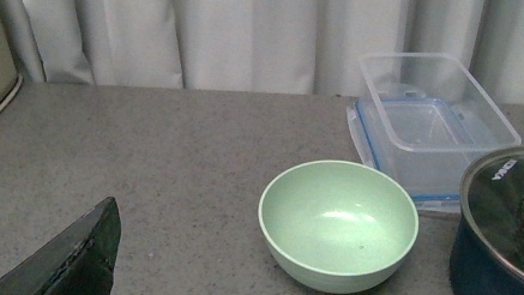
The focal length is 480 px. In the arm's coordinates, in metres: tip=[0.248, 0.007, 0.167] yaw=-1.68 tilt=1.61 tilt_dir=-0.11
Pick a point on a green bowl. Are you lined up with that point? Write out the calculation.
Green bowl: pixel (338, 223)
Spot straight below the gripper: below the picture
Gap right in the picture ~ 0.052 m
Gap up in the picture ~ 0.266 m
Picture right, in the arm's axes = (cos(yaw), sin(yaw)) = (cos(-1.68), sin(-1.68)) = (-0.109, -0.994)
Picture up, in the arm's axes = (-sin(yaw), cos(yaw)) = (0.994, -0.109)
Move = gap right * picture right + gap up * picture up = 0.052 * (-0.109, -0.994) + 0.266 * (0.994, -0.109) = (0.259, -0.081) m
Target = tip + move = (0.248, 0.007) + (0.259, -0.081) = (0.507, -0.074) m
Distance to move = sqrt(0.259**2 + (-0.081)**2) = 0.271 m
Lined up (within 0.02 m)? 0.271 >= 0.02, so no
